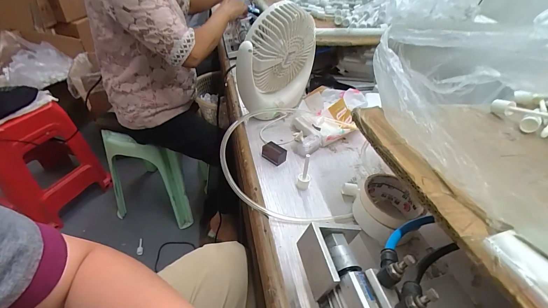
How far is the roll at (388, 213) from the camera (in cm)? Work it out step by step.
Endpoints: (365, 179), (403, 223)
Physical size ≈ 8.1 cm
Apparent size = √((403 - 365)² + (223 - 179)²) = 58 px
Focal length ≈ 270 px
Distance from the camera = focal length × physical size / apparent size = 270 × 8.1 / 58 = 37.7 cm
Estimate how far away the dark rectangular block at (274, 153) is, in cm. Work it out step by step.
Endpoints: (262, 145), (285, 160)
Physical size ≈ 4.8 cm
Apparent size = √((285 - 262)² + (160 - 145)²) = 27 px
Distance from the camera = focal length × physical size / apparent size = 270 × 4.8 / 27 = 48.0 cm
